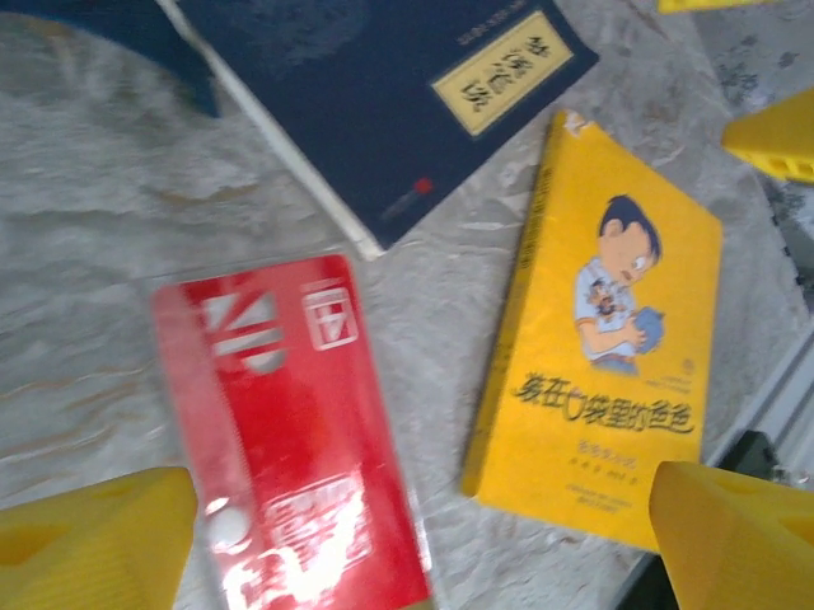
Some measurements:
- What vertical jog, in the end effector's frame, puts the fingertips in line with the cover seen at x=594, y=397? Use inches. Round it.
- You'd move 3 inches down.
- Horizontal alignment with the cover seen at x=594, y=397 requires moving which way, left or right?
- It's right for the cover seen at x=594, y=397.
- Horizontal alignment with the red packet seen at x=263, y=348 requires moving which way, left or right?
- It's left for the red packet seen at x=263, y=348.
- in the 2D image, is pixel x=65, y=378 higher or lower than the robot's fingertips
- In the 2D image, pixel x=65, y=378 appears higher than the robot's fingertips.
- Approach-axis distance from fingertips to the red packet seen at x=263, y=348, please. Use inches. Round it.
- 4 inches along the approach axis.
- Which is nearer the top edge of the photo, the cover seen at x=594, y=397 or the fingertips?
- The cover seen at x=594, y=397 is nearer the top of the photo than the fingertips.
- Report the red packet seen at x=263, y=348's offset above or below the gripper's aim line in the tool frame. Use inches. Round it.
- You'd move 1 inch down.
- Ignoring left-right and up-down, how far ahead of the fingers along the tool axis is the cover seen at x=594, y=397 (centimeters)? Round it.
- 14 centimeters from the fingertips.
